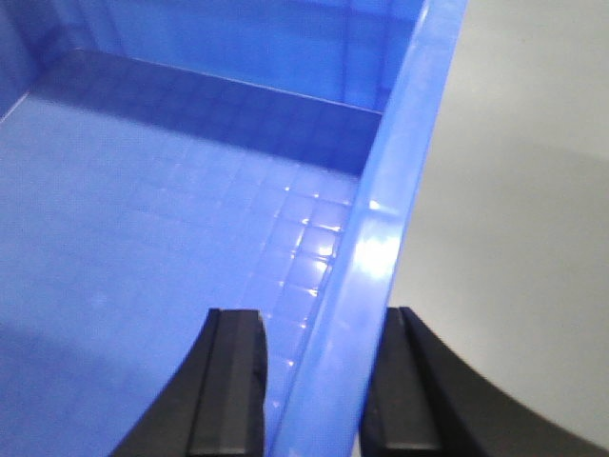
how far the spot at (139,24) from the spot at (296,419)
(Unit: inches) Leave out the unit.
13.6
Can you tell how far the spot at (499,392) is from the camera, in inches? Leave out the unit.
3.1
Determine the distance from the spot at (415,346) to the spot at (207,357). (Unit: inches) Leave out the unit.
1.7
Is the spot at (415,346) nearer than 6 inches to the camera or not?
Yes
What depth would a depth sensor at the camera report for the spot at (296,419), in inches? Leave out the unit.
4.4
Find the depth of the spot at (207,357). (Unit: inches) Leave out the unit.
3.7
